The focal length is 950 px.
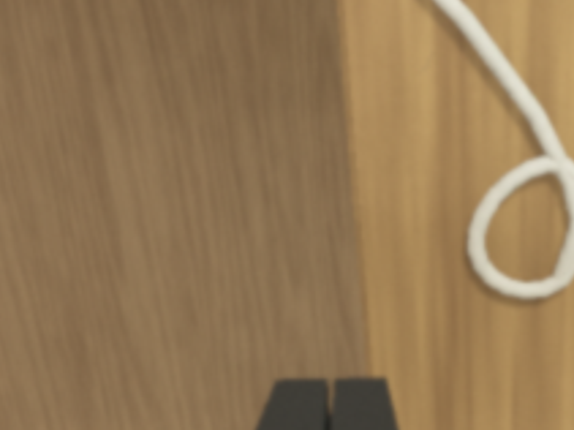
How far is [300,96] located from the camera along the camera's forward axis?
1.174m

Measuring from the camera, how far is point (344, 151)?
1193mm

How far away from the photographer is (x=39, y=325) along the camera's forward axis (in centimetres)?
133.7

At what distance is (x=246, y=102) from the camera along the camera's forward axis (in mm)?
1184

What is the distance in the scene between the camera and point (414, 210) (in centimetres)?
26.2

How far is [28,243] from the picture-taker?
1.291 m

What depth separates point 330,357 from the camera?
4.289 feet

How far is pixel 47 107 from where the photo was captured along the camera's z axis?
121.6 cm

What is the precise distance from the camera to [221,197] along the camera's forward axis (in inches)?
48.62
